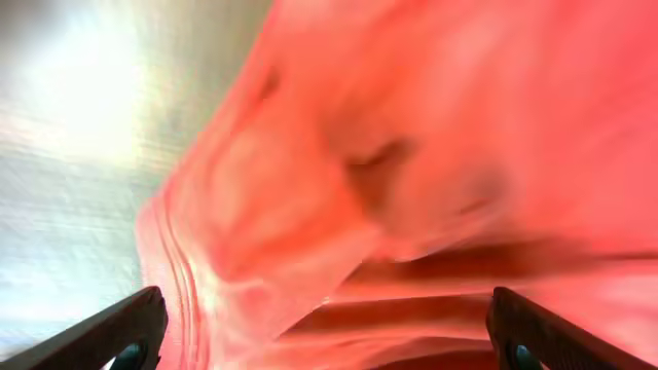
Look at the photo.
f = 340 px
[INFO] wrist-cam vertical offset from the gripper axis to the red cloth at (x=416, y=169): up 0.010 m
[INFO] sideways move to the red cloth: right 0.042 m
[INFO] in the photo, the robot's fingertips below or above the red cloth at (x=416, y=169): below
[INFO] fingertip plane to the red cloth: 0.075 m
